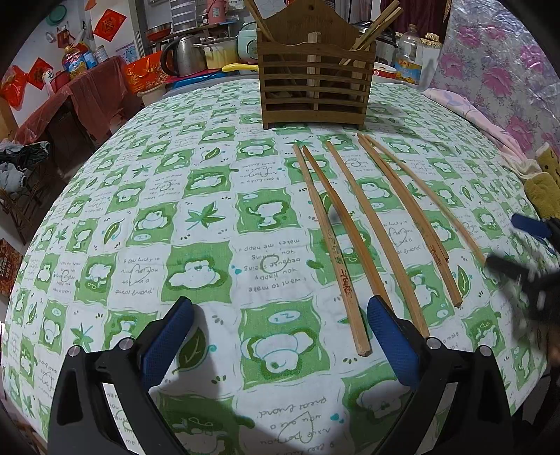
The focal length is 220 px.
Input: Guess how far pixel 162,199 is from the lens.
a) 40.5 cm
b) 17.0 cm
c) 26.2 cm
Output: b) 17.0 cm
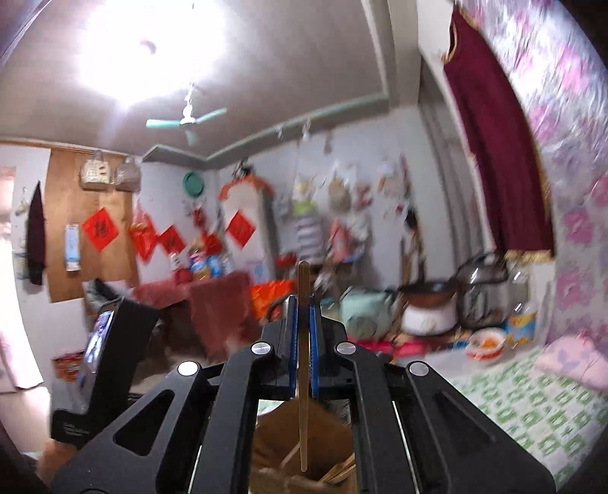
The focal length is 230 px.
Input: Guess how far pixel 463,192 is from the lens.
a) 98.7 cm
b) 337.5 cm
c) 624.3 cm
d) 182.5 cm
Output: d) 182.5 cm
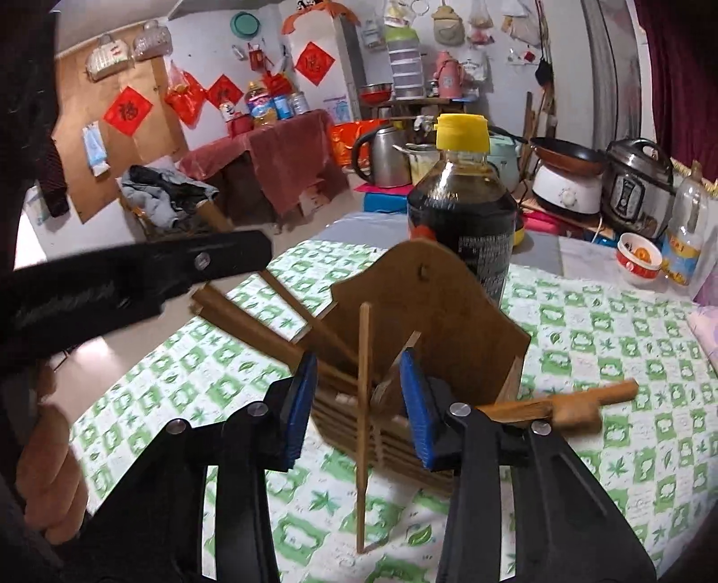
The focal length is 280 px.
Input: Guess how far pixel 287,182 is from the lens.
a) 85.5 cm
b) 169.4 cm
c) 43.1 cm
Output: b) 169.4 cm
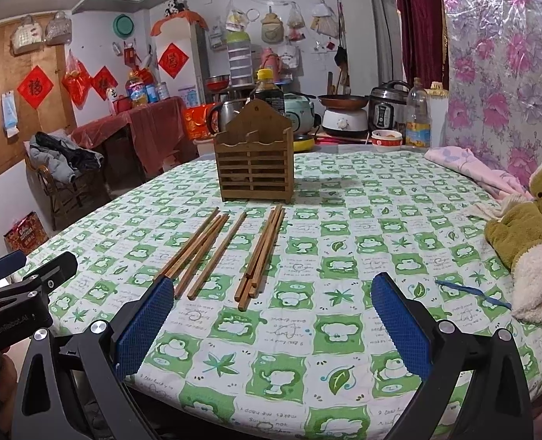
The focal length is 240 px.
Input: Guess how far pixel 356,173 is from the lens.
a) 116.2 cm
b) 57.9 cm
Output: b) 57.9 cm
